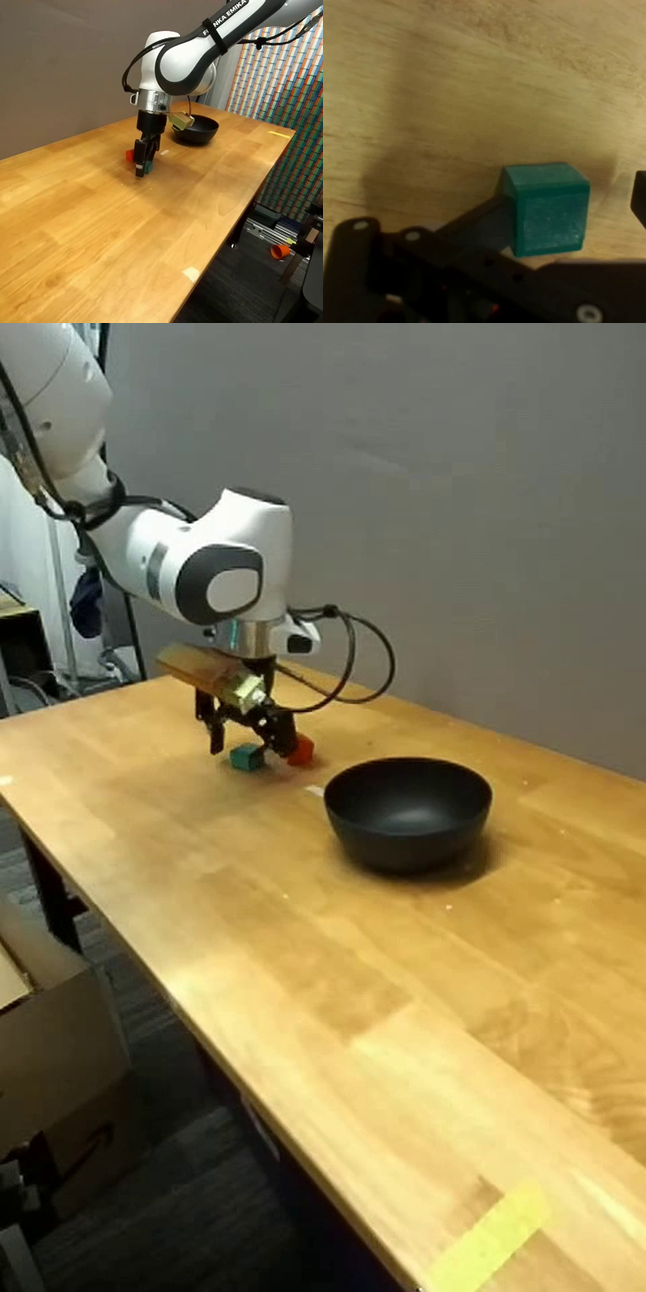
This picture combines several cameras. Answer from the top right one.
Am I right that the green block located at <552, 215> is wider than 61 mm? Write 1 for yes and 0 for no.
0
